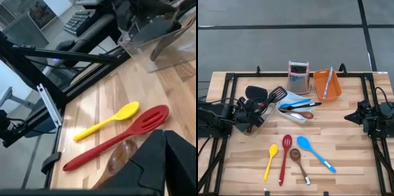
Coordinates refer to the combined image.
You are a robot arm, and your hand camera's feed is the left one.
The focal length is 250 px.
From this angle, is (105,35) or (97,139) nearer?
(97,139)

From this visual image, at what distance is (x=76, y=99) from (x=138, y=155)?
2.508 feet

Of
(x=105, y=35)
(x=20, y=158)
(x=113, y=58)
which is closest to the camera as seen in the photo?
(x=113, y=58)

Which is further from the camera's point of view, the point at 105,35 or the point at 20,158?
the point at 20,158

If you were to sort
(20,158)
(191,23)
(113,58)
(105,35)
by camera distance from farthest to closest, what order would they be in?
(20,158) > (105,35) > (113,58) > (191,23)

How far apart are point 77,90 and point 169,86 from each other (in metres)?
0.391

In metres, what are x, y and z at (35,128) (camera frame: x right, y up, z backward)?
(-0.219, -0.109, -0.935)

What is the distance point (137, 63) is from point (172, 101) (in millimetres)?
258

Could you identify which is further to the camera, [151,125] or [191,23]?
[191,23]

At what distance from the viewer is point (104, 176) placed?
1.462 feet

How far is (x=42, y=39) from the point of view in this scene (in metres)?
1.882

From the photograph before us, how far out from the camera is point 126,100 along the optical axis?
1.964 ft

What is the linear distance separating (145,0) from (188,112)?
243mm

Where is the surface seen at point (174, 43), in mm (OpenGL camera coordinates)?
(170, 121, -526)

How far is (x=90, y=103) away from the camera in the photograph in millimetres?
732

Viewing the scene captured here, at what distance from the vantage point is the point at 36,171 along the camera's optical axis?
8.970 ft

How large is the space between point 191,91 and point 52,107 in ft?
1.532

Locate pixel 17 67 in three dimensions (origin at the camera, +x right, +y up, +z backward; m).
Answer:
(-0.234, 0.093, -0.788)

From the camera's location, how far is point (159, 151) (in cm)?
7.8

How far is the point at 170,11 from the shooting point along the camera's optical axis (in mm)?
486

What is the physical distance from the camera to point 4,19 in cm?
558.7

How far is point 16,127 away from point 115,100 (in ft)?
1.545

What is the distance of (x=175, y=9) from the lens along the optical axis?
1.572 ft
